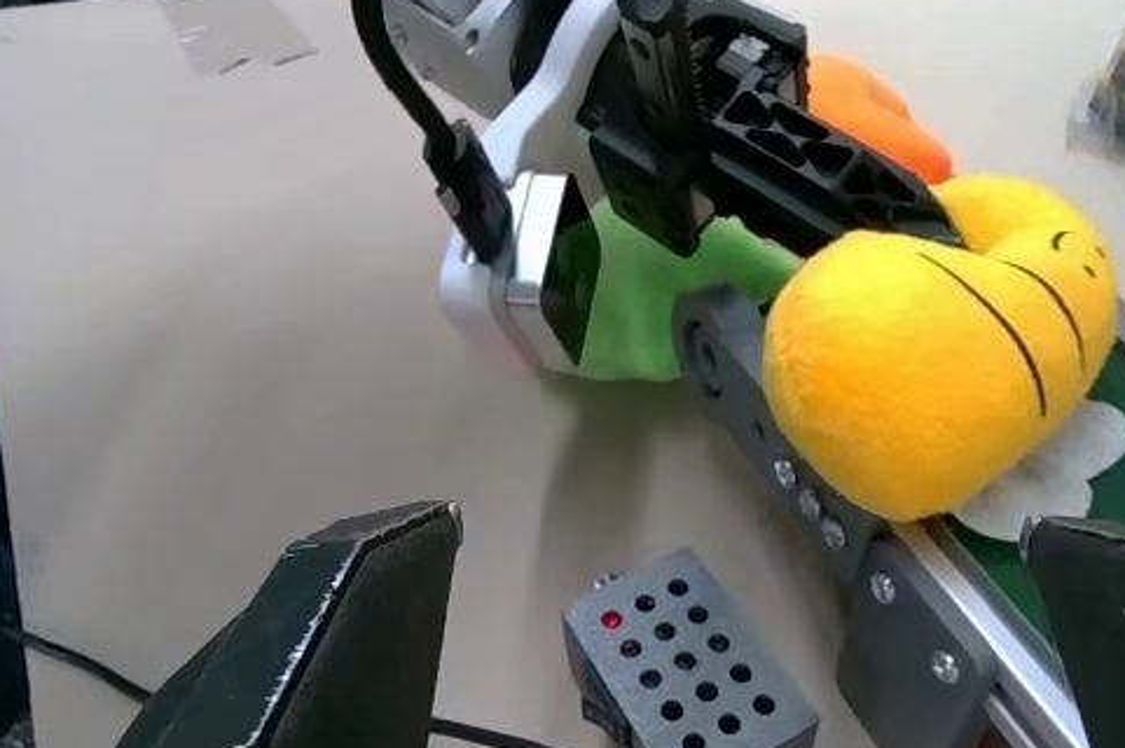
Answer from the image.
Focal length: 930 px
**how wide the toy is, in cm? Number only.**
6.0

**In this picture, how far from the camera is the toy, in cm? Number only.**
18.4

